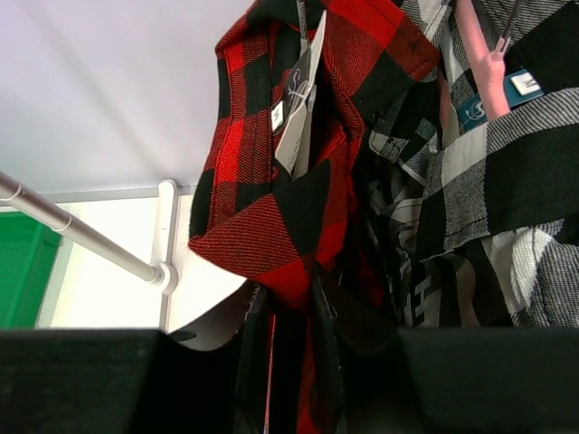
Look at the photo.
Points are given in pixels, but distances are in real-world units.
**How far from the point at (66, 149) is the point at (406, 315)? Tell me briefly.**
Around 58.6 cm, point to point.

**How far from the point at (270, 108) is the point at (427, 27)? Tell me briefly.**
Around 10.0 cm, point to point.

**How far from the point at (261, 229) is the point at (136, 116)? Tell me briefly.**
Around 47.2 cm, point to point.

